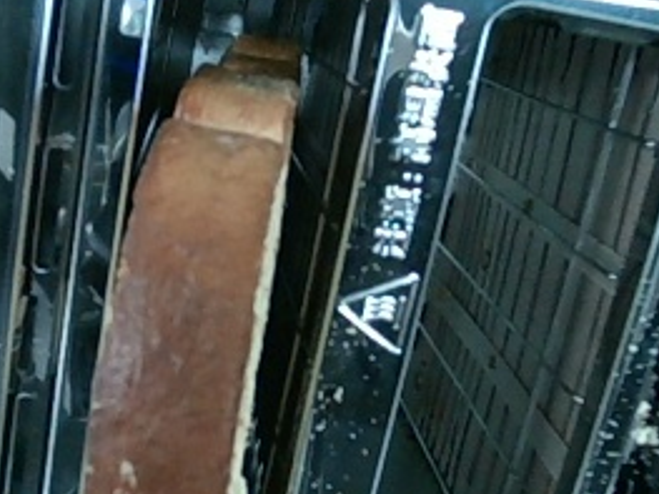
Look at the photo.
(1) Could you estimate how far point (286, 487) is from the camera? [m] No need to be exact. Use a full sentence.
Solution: Point (286, 487) has a depth from the camera of 0.17 meters.
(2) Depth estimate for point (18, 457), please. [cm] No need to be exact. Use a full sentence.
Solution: From where the picture was taken, point (18, 457) is about 16 centimeters away.
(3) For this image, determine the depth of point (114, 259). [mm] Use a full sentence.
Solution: The camera sees point (114, 259) at a depth of 158 millimeters.
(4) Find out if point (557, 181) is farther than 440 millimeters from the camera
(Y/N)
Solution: N
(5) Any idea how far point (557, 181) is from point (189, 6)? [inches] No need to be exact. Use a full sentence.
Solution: Point (557, 181) and point (189, 6) sit about 4 inches from each other.
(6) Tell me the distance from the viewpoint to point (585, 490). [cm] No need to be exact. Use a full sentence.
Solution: From where the picture was taken, point (585, 490) is about 18 centimeters away.
